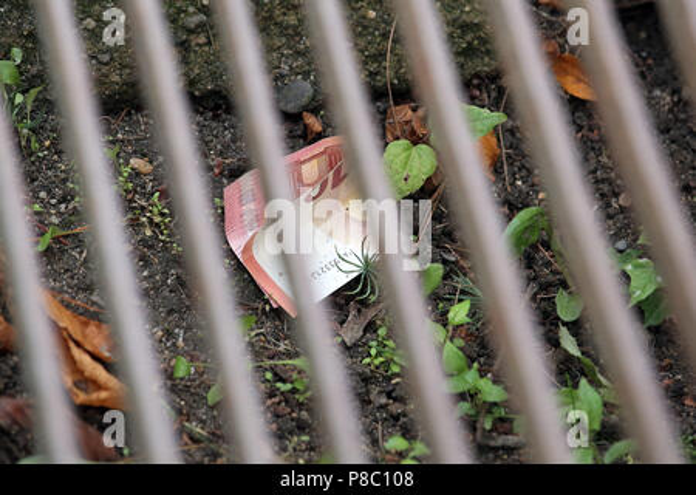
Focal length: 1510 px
How far into the scene is the twig near (x=390, y=79), counting from the camera? Answer: Roughly 768 millimeters
Jaw opening for the heart-shaped green leaf near (x=409, y=166)? Answer: Roughly 24 millimeters
What depth would a depth sensor at the camera report for the dead leaf fragment near (x=88, y=378)? Answer: Roughly 636 millimeters
what is distance between the dead leaf fragment near (x=88, y=378) and the twig near (x=390, y=79) Answer: Roughly 233 millimeters
